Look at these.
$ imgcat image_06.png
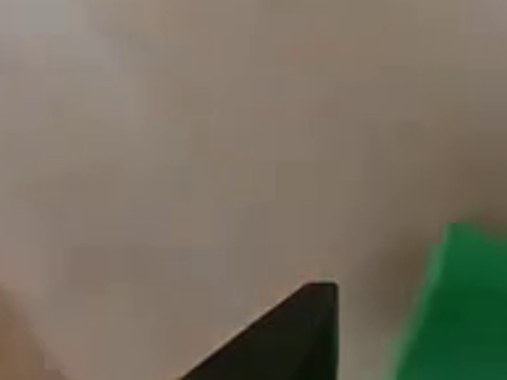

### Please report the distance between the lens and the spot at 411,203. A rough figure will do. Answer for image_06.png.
0.11m.

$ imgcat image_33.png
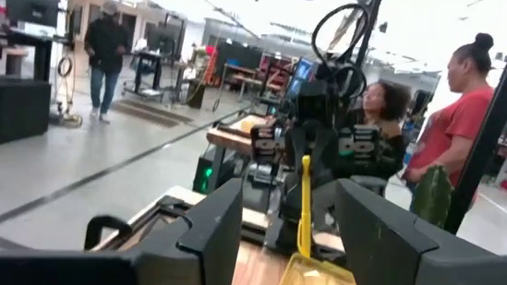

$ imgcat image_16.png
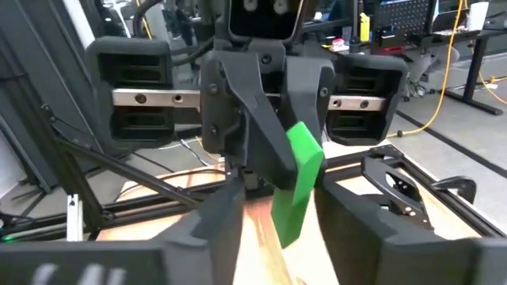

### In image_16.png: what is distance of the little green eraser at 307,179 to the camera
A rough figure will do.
0.11m.

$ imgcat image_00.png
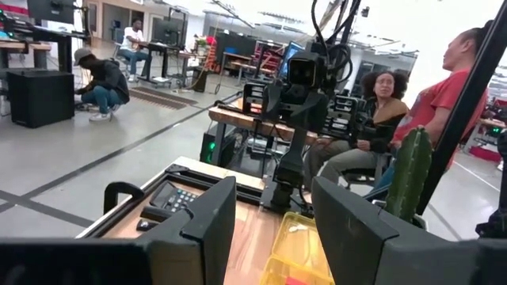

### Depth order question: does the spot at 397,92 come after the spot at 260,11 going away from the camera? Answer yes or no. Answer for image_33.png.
No.

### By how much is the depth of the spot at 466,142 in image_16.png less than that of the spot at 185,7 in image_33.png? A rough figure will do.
3.34m.

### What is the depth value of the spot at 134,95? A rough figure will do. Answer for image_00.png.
4.95m.

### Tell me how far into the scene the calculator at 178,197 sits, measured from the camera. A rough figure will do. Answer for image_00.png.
0.69m.

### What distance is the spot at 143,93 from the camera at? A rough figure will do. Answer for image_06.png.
0.11m.

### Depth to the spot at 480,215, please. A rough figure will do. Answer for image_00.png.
3.09m.

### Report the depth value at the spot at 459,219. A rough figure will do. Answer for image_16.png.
0.47m.

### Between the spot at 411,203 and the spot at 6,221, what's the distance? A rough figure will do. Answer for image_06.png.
0.05m.

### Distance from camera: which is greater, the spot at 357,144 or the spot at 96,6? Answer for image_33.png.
The spot at 96,6.

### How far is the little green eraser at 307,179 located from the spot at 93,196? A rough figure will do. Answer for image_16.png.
0.60m.

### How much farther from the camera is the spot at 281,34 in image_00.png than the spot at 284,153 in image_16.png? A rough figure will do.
5.07m.

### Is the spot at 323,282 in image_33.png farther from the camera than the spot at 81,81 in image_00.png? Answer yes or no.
No.

